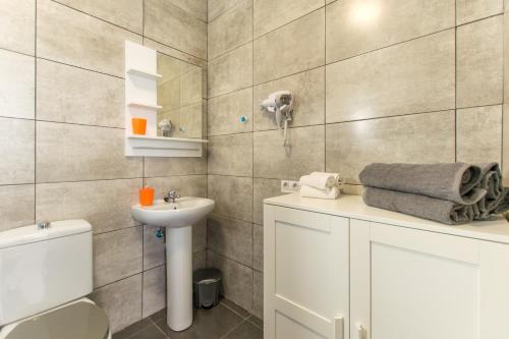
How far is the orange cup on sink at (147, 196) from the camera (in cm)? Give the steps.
Opposite edges: (146, 186), (146, 206)
Real span ≈ 13.5 cm
Span in the image = 206 - 186 = 20 px
Focal length ≈ 230 px
Distance = focal length · real span / span in the image = 230 · 13.5 / 20 = 155.2 cm
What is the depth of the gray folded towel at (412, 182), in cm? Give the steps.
Opposite edges: (359, 172), (476, 185)
Real span ≈ 33.7 cm
Span in the image = √((476 - 359)² + (185 - 172)²) = 118 px
Distance = focal length · real span / span in the image = 230 · 33.7 / 118 = 65.7 cm
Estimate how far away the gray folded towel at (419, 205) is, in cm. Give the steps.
Opposite edges: (363, 196), (473, 217)
Real span ≈ 33.9 cm
Span in the image = √((473 - 363)² + (217 - 196)²) = 112 px
Distance = focal length · real span / span in the image = 230 · 33.9 / 112 = 69.6 cm
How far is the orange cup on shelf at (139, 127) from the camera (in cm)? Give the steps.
Opposite edges: (139, 117), (139, 135)
Real span ≈ 12.0 cm
Span in the image = 135 - 117 = 18 px
Distance = focal length · real span / span in the image = 230 · 12.0 / 18 = 153.3 cm
